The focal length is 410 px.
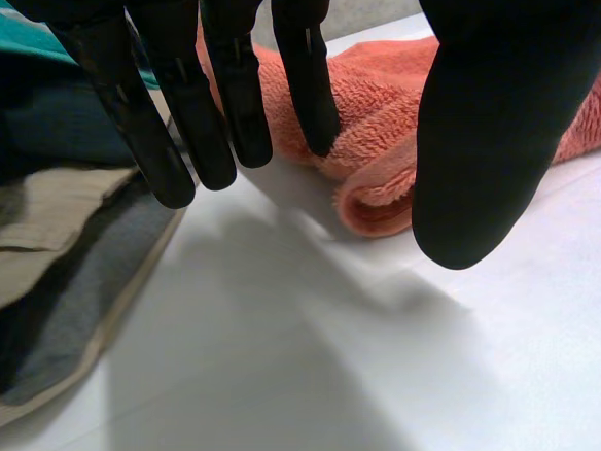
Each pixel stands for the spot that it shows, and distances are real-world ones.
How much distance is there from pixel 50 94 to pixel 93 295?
99mm

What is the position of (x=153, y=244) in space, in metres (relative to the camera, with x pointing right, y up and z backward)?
(-0.065, -0.009, -0.179)

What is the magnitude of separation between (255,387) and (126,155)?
13.7cm

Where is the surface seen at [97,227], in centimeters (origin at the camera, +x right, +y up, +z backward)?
(-9.1, -0.1, -17.9)

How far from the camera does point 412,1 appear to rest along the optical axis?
0.701 metres

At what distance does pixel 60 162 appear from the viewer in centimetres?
19.4

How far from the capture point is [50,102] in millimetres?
182

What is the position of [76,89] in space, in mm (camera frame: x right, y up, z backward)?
(-105, 64, -188)

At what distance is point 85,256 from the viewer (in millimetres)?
164

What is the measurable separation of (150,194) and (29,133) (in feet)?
0.192

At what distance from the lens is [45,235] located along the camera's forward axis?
15.3 centimetres

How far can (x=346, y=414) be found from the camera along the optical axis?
0.116 meters

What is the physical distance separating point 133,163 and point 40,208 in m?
0.052

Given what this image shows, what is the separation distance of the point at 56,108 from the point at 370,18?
2.044 ft

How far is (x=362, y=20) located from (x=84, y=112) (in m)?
0.602

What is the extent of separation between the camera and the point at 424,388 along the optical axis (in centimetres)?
12.0

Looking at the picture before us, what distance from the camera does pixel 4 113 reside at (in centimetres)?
17.3

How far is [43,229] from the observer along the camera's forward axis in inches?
6.16
